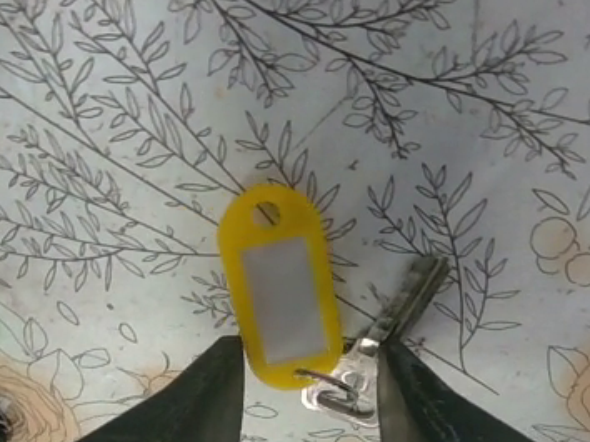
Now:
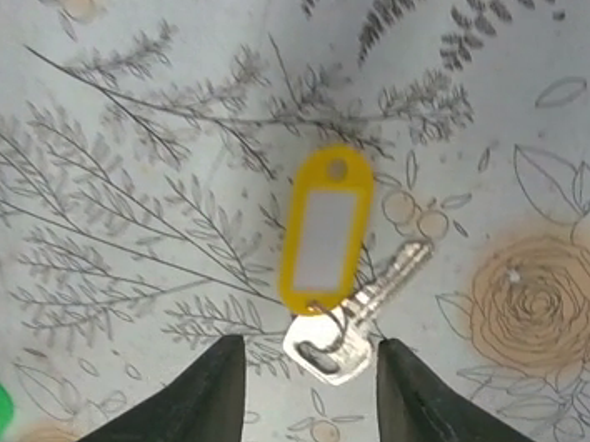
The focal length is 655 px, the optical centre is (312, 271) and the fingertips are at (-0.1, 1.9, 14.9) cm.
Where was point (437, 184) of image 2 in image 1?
out of view
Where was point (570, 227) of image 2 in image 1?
out of view
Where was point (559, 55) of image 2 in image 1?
out of view
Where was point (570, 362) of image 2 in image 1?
out of view
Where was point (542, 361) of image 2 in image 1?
out of view
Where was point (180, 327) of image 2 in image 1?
[208, 300]
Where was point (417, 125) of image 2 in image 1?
out of view
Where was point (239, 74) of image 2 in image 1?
out of view
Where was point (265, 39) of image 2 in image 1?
out of view
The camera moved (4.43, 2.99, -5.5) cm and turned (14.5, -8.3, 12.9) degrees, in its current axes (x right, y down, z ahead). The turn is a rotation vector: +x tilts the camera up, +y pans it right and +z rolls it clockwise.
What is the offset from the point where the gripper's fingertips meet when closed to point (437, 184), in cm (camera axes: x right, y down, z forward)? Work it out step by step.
Same point in image 1: out of view, so can't triangulate
Depth ≈ 17.3 cm
Right of the camera = (x − centre x) × depth ÷ focal length = (437 − 312) × 17.3 ÷ 655 = 3.3 cm
Down from the camera = (y − centre y) × depth ÷ focal length = (184 − 271) × 17.3 ÷ 655 = -2.3 cm
From the fingertips = (right, down, depth) − fingertips = (3.3, -2.3, 17.3) − (-0.1, 1.9, 14.9) = (3.4, -4.2, 2.4) cm
Between the fingers? no
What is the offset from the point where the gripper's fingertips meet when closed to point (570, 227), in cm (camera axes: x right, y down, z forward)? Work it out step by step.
Same point in image 1: out of view, so can't triangulate
Depth ≈ 17.2 cm
Right of the camera = (x − centre x) × depth ÷ focal length = (570 − 312) × 17.2 ÷ 655 = 6.8 cm
Down from the camera = (y − centre y) × depth ÷ focal length = (227 − 271) × 17.2 ÷ 655 = -1.2 cm
From the fingertips = (right, down, depth) − fingertips = (6.8, -1.2, 17.2) − (-0.1, 1.9, 14.9) = (6.9, -3.1, 2.3) cm
Between the fingers? no
